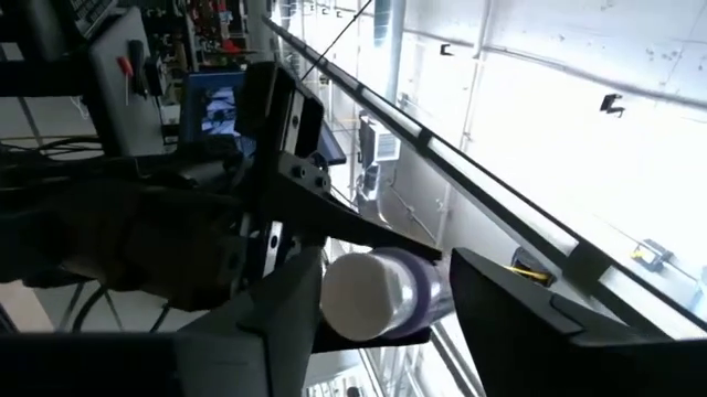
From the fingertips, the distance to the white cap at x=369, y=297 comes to 0.5 in.
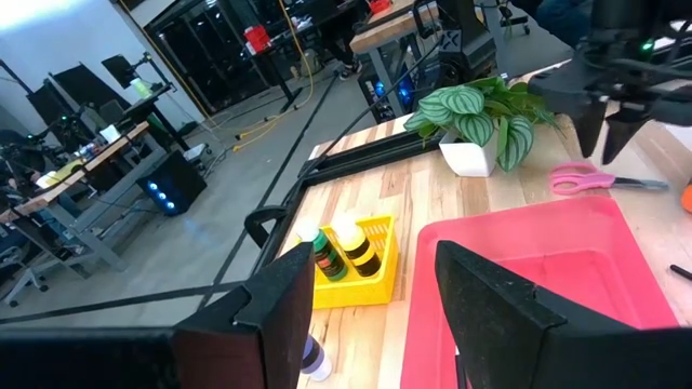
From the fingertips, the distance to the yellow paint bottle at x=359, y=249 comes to 12.7 in.
